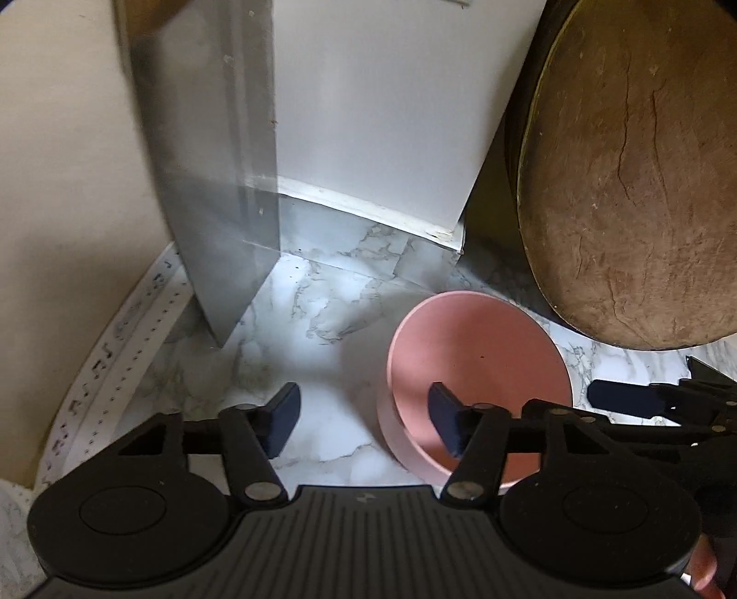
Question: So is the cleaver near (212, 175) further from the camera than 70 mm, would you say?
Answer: yep

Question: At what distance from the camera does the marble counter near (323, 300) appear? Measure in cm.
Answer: about 25.3 cm

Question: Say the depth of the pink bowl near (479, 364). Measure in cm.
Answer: about 23.3 cm

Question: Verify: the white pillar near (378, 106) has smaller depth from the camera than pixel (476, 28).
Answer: nope

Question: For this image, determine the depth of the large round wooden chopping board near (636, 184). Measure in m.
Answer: about 0.143 m

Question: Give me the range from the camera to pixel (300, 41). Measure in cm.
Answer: about 14.8 cm

